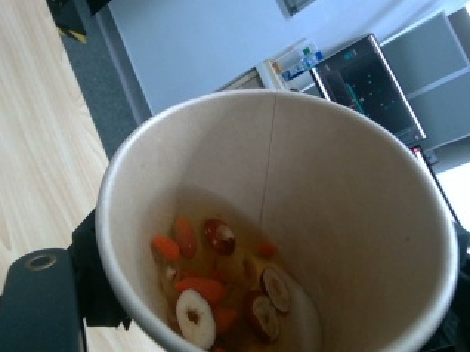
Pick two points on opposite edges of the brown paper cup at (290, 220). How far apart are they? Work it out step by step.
Physical size: about 7.4 cm
Opposite edges: (98, 220), (447, 220)
Size in pixels = 447 - 98 = 349 px
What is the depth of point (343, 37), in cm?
152.3
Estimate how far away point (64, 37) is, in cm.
145.6
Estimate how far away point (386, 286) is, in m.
0.08
